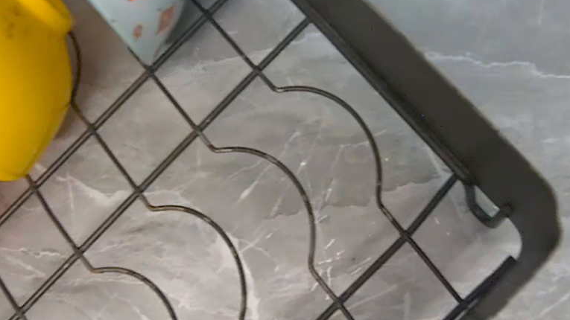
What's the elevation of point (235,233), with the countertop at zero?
Its height is 0.0 inches.
